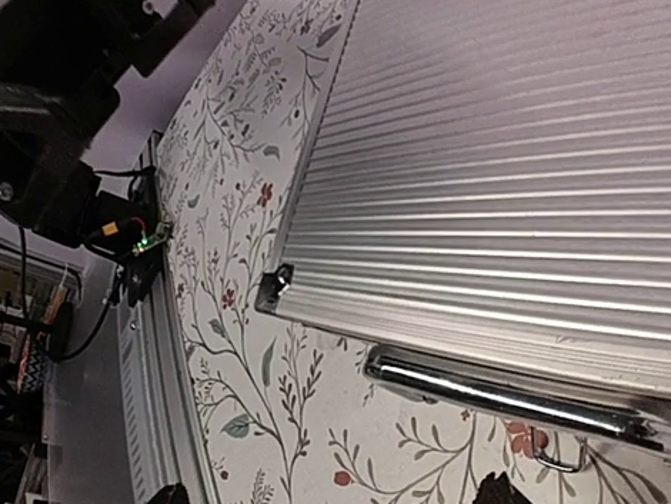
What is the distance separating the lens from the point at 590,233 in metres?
0.093

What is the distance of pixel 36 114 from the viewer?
0.105 meters

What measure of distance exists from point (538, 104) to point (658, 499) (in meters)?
0.116

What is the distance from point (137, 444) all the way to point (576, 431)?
0.385 meters

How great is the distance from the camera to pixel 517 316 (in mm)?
101

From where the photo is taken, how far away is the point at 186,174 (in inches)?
19.23

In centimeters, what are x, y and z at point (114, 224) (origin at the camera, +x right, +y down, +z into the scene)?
(-22.2, -2.8, 45.6)

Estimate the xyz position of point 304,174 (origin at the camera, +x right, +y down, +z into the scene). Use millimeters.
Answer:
(-12, -29, 185)

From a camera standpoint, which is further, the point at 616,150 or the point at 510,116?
the point at 510,116

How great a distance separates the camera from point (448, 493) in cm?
16.1

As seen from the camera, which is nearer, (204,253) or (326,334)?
(326,334)

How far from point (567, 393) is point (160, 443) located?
13.33 inches

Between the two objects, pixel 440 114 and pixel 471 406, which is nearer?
pixel 471 406

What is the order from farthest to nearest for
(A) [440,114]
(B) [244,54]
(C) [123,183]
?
(C) [123,183]
(B) [244,54]
(A) [440,114]

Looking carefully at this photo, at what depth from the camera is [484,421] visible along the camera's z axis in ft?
0.530

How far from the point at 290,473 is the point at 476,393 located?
154 millimetres

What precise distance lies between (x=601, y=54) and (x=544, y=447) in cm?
11.9

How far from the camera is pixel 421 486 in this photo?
17.1 centimetres

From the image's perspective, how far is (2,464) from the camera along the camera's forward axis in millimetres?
2539

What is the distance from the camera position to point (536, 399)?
0.098 m

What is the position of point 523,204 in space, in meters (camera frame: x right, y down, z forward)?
(0.044, -0.011, 0.108)

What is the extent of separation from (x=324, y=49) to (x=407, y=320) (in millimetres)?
284

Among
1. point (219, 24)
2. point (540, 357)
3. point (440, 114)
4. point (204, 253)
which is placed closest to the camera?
point (540, 357)
